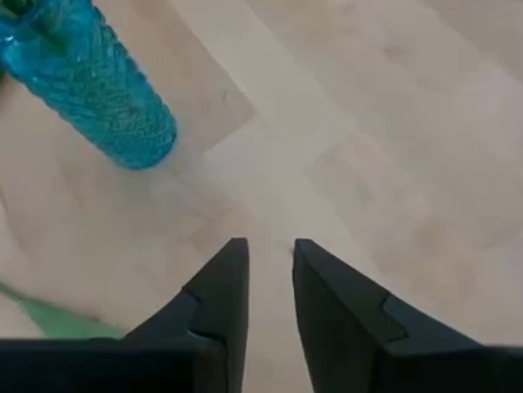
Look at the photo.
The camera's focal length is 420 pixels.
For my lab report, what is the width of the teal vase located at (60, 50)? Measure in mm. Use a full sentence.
The width across the teal vase located at (60, 50) works out to 48 mm.
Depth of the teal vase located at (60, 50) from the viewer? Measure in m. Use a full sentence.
From the viewpoint of this photo, the teal vase located at (60, 50) is 0.188 m away.
